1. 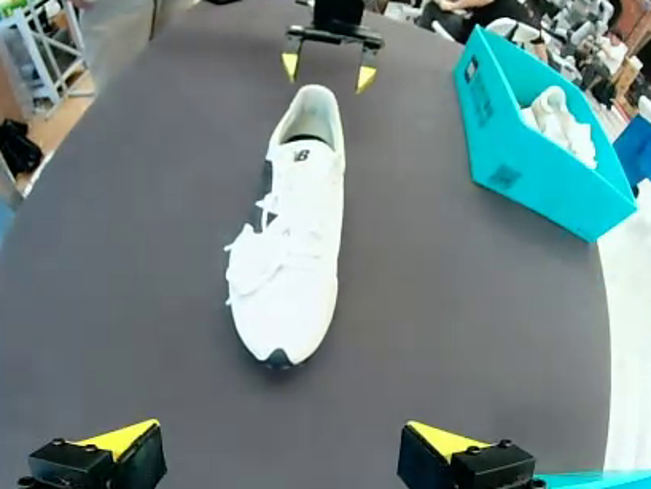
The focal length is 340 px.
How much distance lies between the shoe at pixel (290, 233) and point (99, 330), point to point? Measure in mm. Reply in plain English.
Around 228 millimeters.
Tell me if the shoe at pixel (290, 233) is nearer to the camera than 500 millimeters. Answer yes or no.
Yes.
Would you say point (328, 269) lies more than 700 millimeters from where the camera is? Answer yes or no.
No.
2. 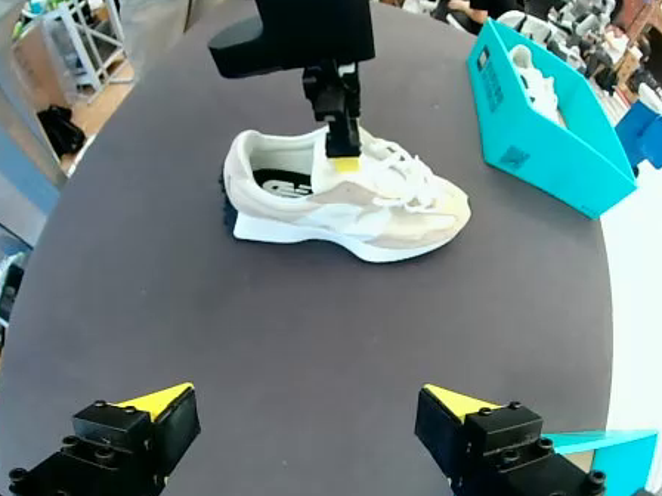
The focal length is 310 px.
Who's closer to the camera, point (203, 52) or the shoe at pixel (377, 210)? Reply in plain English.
I'd say the shoe at pixel (377, 210).
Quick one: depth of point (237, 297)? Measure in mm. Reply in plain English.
Maybe 326 millimeters.
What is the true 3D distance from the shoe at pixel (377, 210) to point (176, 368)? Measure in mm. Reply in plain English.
My estimate is 268 millimeters.
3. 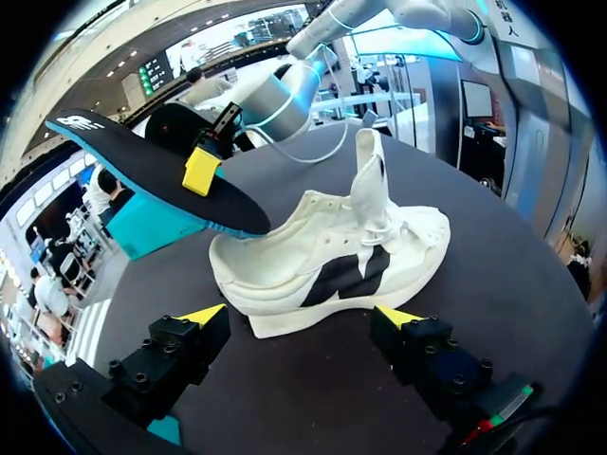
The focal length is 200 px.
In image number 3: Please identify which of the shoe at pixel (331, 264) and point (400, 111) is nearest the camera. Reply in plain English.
The shoe at pixel (331, 264), it seems.
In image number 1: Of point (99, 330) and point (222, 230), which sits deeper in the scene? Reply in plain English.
Farther: point (222, 230)
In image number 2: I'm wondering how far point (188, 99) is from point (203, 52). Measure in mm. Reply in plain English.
About 163 millimeters, straight-line.
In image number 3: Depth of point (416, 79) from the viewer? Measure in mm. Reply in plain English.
It's roughly 1848 millimeters from the lens.
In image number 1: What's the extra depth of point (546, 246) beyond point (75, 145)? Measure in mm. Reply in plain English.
Point (546, 246) sits 70 millimeters further back.
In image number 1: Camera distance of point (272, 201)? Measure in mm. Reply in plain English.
306 millimeters.
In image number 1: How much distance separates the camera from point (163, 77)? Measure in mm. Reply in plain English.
The depth is 496 millimeters.
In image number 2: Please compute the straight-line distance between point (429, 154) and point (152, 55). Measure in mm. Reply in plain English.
Roughly 890 millimeters in a straight line.
